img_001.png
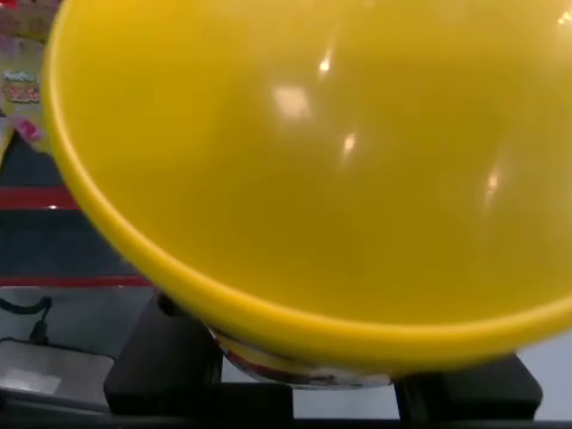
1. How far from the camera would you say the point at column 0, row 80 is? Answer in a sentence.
The camera is 0.536 m from the point at column 0, row 80.
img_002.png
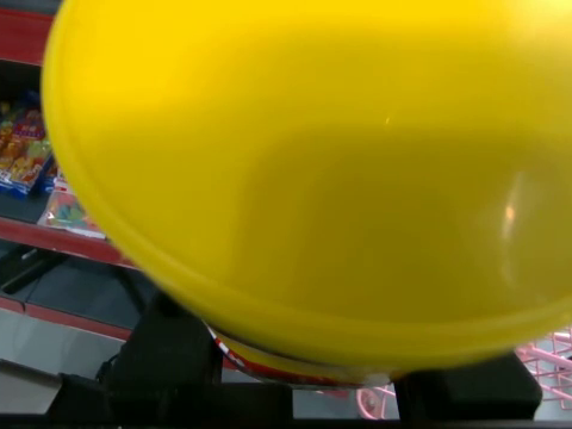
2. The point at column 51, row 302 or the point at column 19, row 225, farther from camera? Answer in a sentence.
It's the point at column 51, row 302.
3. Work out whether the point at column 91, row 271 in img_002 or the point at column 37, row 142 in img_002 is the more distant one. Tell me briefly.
The point at column 91, row 271 in img_002, I'd say.
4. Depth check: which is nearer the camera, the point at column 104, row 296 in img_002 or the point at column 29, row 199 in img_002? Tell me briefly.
The point at column 29, row 199 in img_002, it seems.
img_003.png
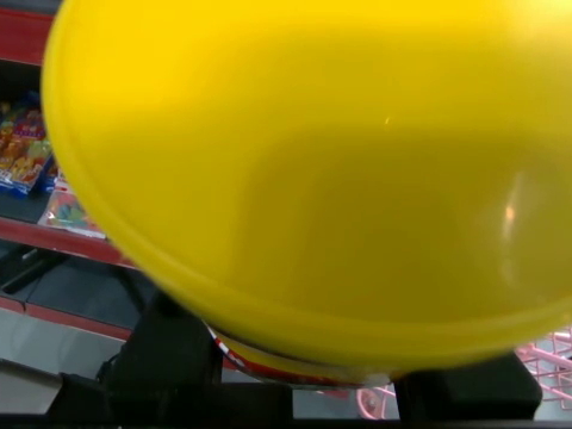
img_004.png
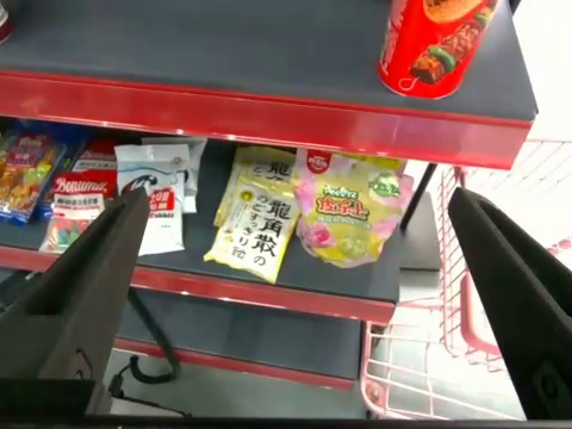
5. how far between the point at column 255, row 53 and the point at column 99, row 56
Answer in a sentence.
It's about 0.135 m.
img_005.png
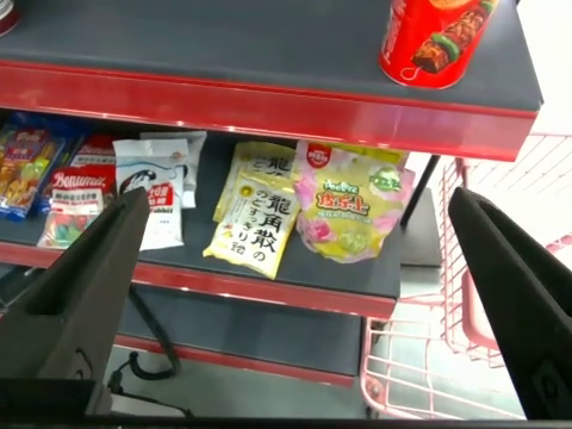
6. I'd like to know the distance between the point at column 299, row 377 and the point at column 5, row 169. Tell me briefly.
Roughly 0.823 m.
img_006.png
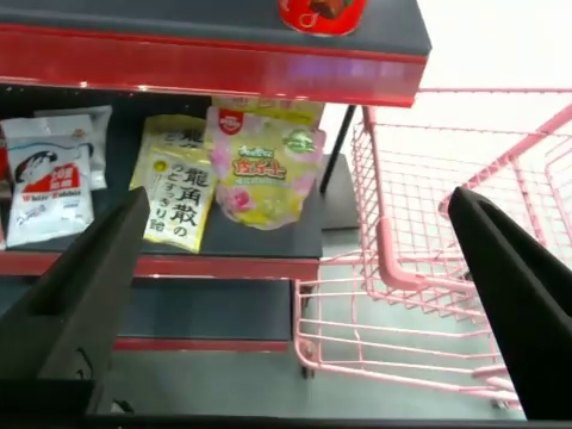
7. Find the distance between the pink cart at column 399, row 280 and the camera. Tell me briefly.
0.436 m, roughly.
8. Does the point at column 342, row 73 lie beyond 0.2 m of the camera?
yes
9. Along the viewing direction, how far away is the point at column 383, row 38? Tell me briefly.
Approximately 0.297 m.
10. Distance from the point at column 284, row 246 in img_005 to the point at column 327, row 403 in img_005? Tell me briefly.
Looks like 0.570 m.
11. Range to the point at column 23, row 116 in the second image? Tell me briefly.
Looks like 0.757 m.
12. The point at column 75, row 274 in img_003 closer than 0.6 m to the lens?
no
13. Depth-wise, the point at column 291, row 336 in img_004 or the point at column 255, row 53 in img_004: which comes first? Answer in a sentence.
That would be the point at column 255, row 53 in img_004.
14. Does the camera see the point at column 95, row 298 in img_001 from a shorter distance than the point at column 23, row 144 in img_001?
no
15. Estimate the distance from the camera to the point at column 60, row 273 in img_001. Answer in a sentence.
Its depth is about 0.973 m.
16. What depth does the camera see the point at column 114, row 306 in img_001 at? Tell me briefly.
Maybe 1.066 m.
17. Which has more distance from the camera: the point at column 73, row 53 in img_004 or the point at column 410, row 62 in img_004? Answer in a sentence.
The point at column 73, row 53 in img_004 sits farther back.
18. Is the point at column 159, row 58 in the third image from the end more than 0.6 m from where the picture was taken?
no
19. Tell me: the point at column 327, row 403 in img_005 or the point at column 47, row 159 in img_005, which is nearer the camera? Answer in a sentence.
It's the point at column 47, row 159 in img_005.
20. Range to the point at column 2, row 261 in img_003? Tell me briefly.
Close to 1.018 m.
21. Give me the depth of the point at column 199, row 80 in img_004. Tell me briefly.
Maybe 0.310 m.
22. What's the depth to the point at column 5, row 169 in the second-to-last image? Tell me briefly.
Close to 0.729 m.
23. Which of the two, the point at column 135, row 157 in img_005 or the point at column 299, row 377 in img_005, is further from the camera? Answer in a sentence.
I think the point at column 299, row 377 in img_005.
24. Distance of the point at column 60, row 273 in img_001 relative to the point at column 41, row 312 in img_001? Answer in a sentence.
My estimate is 0.147 m.
